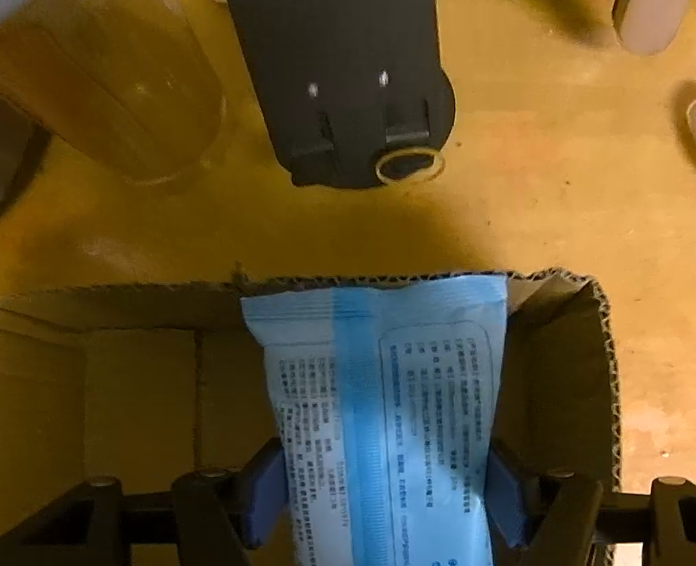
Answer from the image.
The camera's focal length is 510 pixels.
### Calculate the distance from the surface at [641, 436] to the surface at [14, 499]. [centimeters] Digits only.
27.6

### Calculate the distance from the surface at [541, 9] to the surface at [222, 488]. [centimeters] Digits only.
28.2

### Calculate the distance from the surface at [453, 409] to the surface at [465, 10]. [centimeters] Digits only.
22.7

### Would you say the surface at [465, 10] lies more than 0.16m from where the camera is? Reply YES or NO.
YES

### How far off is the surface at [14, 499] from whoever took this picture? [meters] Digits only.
0.170

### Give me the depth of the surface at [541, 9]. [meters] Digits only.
0.247

